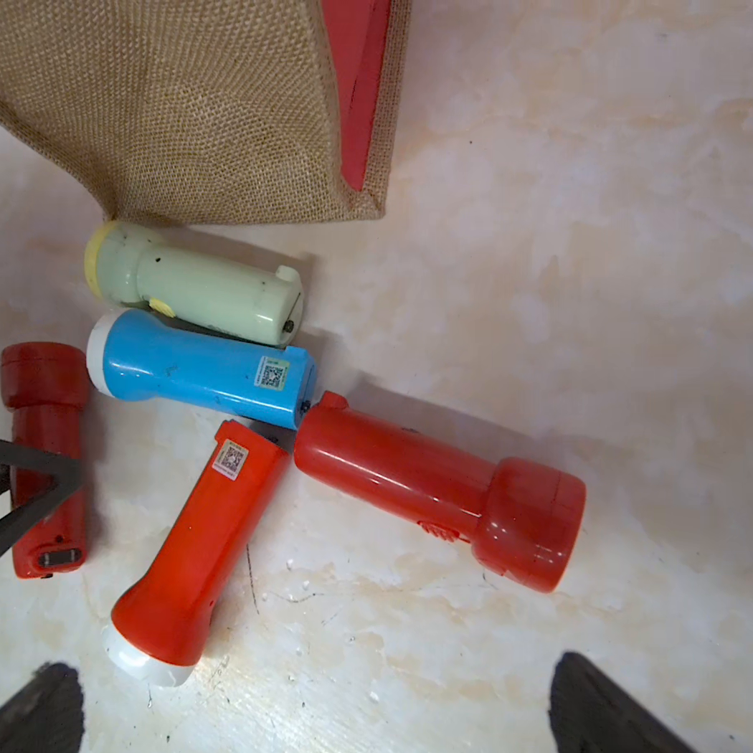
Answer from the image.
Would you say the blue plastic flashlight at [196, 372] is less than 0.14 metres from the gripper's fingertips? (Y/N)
N.
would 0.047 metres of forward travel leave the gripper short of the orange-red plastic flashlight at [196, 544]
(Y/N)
Y.
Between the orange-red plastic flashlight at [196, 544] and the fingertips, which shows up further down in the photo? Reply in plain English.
The fingertips are further down in the photo.
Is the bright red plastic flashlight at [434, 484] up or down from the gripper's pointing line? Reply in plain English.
In the gripper's frame, the vertical direction toward the bright red plastic flashlight at [434, 484] is down.
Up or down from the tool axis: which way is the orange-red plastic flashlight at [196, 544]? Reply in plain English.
To aim directly at the orange-red plastic flashlight at [196, 544], the end effector must shift, in its own frame, down.
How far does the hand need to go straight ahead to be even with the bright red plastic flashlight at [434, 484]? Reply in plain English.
The axial distance from the jaws to the bright red plastic flashlight at [434, 484] is 0.106 metres.
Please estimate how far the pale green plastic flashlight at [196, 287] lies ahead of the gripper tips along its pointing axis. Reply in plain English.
In the pointing direction, the distance still to close between the jaws and the pale green plastic flashlight at [196, 287] is 0.193 metres.
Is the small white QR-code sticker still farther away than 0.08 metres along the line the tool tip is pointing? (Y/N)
Y.
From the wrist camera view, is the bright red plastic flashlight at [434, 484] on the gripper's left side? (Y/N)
N.
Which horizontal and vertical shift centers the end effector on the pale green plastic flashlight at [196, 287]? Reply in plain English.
To line the gripper up with the pale green plastic flashlight at [196, 287], it should move 0.065 metres to the left and 0.030 metres up.
